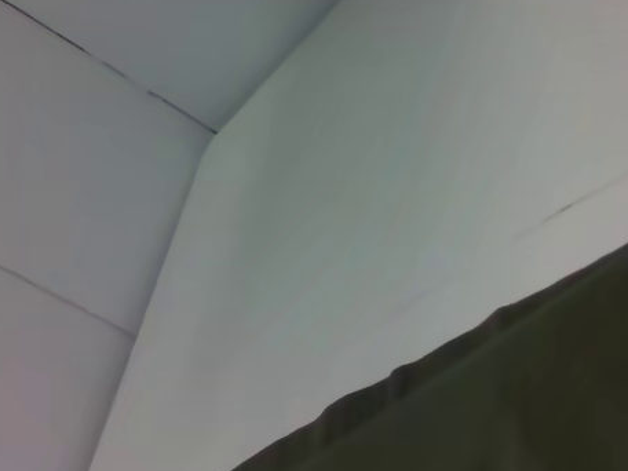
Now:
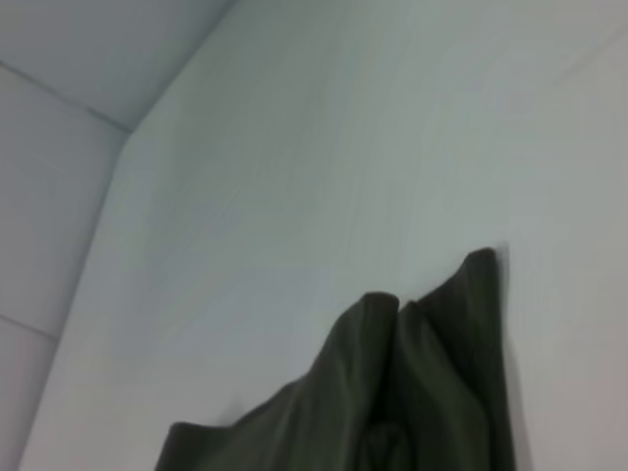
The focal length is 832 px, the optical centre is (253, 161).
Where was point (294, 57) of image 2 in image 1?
[397, 71]
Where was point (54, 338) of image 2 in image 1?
[129, 333]
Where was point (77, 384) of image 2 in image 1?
[152, 384]
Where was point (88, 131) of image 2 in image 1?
[173, 129]
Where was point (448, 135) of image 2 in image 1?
[578, 171]
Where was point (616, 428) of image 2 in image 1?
out of view
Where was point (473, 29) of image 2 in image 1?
[609, 59]
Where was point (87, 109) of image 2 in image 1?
[173, 107]
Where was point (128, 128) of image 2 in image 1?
[212, 129]
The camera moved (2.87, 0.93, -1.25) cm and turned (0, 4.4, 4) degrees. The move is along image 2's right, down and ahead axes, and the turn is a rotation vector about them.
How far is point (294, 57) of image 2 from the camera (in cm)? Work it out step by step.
In image 1: (397, 71)
Lens distortion: small
With the camera's turn undone = (397, 71) rotated by (0, -4.4, -4) degrees = (325, 64)
Parallax in x = 325 - 294 = 31 px
Pixels from centre = 325 - 253 = 72 px
Depth = (focal length * move right - pixels from centre * move ahead) / parallax = (832 * 2.87 - 72 * (-1.25)) / 31 = (2387.84 - (-90)) / 31 = 2477.84 / 31 = 79.9 cm
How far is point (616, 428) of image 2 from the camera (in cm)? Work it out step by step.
In image 1: out of view, so can't triangulate
Depth by eye ~ 29.0 cm
